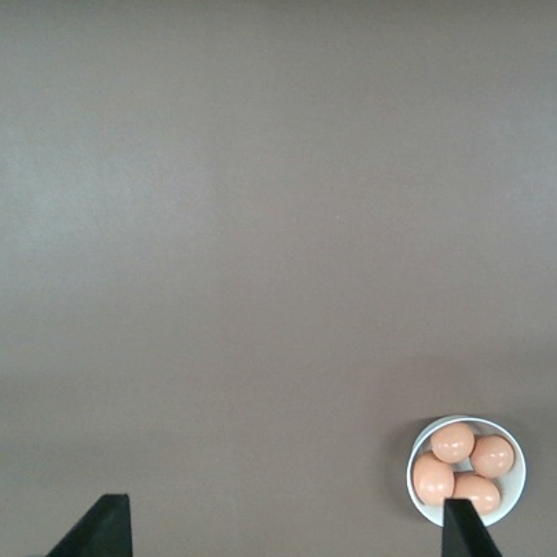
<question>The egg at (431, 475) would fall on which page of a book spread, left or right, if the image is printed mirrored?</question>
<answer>left</answer>
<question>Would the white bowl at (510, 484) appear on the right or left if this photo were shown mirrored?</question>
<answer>left</answer>
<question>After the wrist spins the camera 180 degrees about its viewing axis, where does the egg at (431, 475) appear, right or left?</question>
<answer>left</answer>
